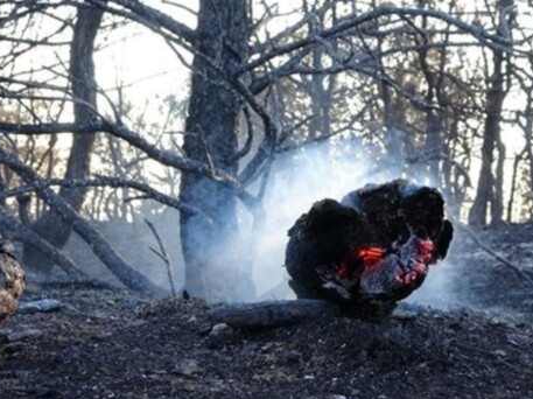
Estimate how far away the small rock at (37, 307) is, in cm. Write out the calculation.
Endpoints: (17, 307), (62, 304)
Physical span ≈ 22.9 cm
Span in the image = √((62 - 17)² + (307 - 304)²) = 45 px
Focal length ≈ 970 px
Distance = focal length · physical span / span in the image = 970 · 22.9 / 45 = 493.6 cm
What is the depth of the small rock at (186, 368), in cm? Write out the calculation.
Endpoints: (174, 367), (201, 368)
Physical span ≈ 9.6 cm
Span in the image = √((201 - 174)² + (368 - 367)²) = 27 px
Distance = focal length · physical span / span in the image = 970 · 9.6 / 27 = 344.9 cm
